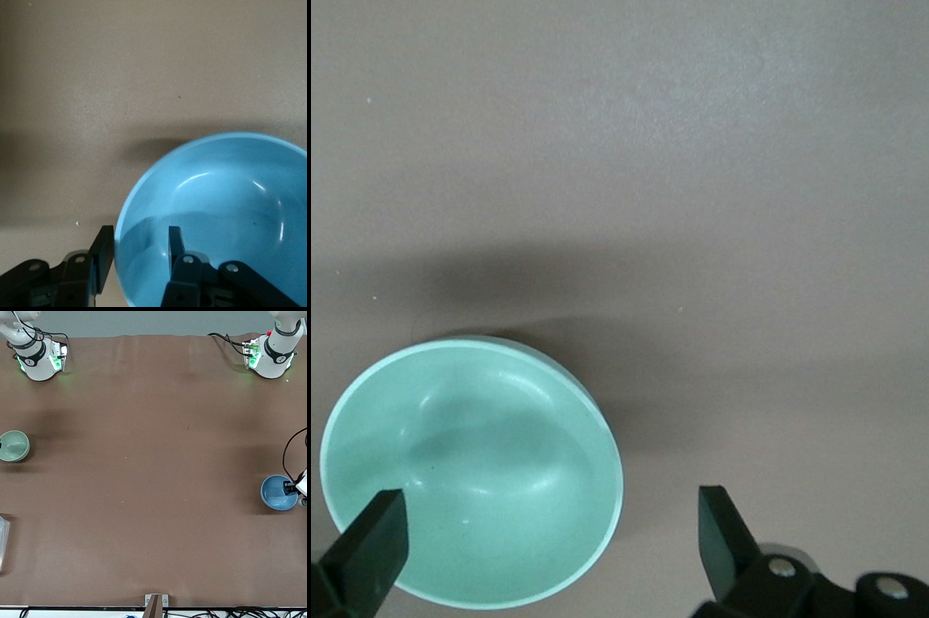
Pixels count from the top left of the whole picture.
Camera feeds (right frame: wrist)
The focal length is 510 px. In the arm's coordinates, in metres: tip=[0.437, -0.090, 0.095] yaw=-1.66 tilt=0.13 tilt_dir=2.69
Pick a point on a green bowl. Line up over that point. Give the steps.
Green bowl: at (473, 470)
Spot straight below the gripper: (569, 398)
Error right in the picture ≈ -0.054 m
Error up in the picture ≈ -0.048 m
Picture right, in the arm's axes = (cos(yaw), sin(yaw)) = (cos(-1.66), sin(-1.66)) = (-0.089, -0.996)
Picture up, in the arm's axes = (-sin(yaw), cos(yaw)) = (0.996, -0.089)
Move = error right * picture right + error up * picture up = -0.054 * (-0.089, -0.996) + (-0.048) * (0.996, -0.089) = (-0.043, 0.058) m
Goal = tip + move = (0.437, -0.090) + (-0.043, 0.058) = (0.394, -0.032) m
Distance to move = sqrt((-0.043)^2 + 0.058^2) = 0.072 m
Lined up before moving (within 0.02 m)? 0.072 >= 0.02, so no
